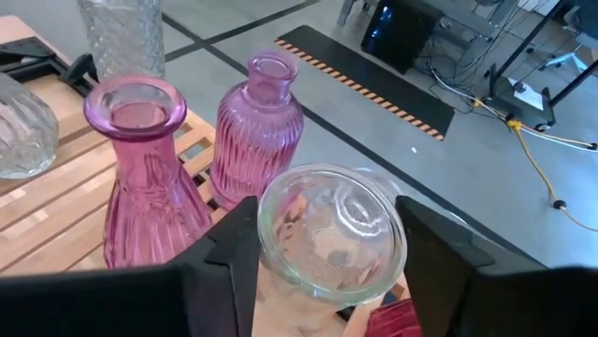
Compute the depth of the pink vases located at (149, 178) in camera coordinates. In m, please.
0.139 m
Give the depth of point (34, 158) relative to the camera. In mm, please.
224 mm
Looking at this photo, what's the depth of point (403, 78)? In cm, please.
261.8 cm
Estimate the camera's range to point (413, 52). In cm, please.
261.0 cm
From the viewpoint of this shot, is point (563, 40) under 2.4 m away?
no
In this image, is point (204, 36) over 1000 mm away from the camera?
yes
